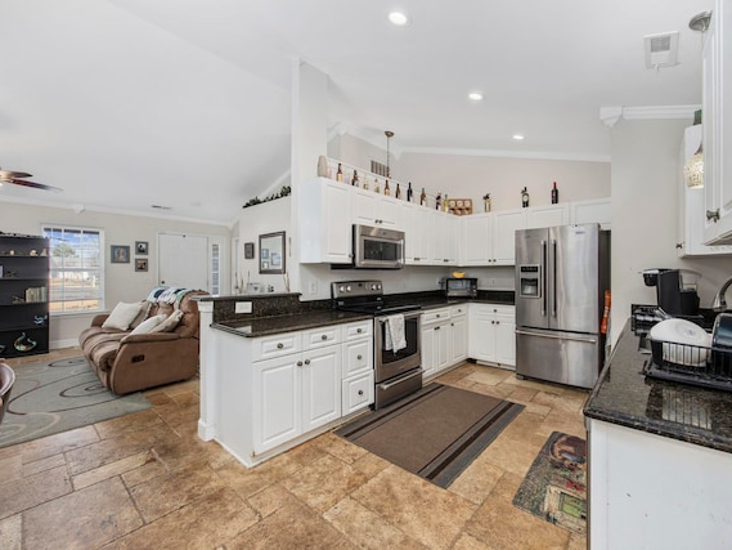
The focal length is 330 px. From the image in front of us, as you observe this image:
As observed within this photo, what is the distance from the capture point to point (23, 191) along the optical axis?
5299mm

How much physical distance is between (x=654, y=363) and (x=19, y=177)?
5321mm

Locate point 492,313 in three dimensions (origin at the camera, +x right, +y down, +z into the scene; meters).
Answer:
(1.67, 0.51, 4.34)

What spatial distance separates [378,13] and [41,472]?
3.80 m

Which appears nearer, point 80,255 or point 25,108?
point 25,108

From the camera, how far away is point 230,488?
2048mm

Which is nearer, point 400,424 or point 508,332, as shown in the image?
point 400,424

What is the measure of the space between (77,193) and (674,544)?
297 inches

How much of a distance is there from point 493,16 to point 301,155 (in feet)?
6.14

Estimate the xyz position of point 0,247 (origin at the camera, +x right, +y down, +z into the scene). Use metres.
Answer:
(-5.55, -0.41, 5.22)

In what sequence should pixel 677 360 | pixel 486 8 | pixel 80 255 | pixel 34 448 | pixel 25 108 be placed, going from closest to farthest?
pixel 677 360, pixel 486 8, pixel 34 448, pixel 25 108, pixel 80 255

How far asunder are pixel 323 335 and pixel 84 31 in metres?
3.17

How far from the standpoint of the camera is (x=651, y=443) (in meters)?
0.84

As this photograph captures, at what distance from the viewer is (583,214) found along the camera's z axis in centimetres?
385

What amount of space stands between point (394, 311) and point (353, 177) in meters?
1.54

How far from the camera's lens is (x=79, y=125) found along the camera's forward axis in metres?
3.93

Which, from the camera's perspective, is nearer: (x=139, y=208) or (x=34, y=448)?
(x=34, y=448)

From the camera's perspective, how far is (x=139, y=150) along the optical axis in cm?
458

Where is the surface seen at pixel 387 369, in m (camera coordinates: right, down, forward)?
(0.22, 0.90, 3.17)

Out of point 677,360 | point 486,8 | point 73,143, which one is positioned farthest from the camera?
point 73,143

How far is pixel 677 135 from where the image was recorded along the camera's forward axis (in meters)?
2.90

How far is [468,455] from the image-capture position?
2.36m

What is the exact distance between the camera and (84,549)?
5.37 feet
